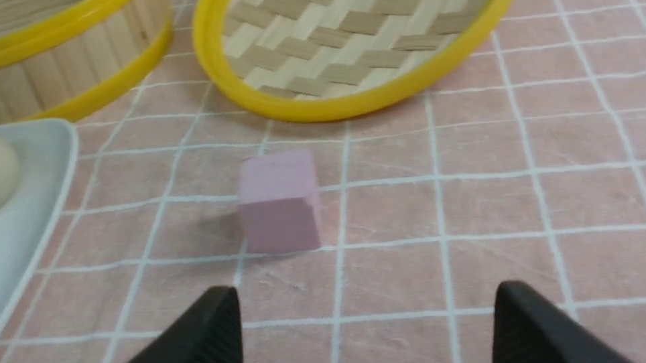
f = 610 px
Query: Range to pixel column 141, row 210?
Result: 328 mm.
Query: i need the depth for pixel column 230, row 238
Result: 304 mm.
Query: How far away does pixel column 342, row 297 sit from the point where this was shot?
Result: 267 mm.
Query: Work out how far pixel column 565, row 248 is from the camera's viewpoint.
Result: 267 mm.
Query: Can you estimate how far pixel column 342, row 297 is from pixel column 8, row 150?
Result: 206 mm.
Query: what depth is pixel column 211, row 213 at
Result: 319 mm.
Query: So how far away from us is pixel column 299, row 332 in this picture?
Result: 257 mm.
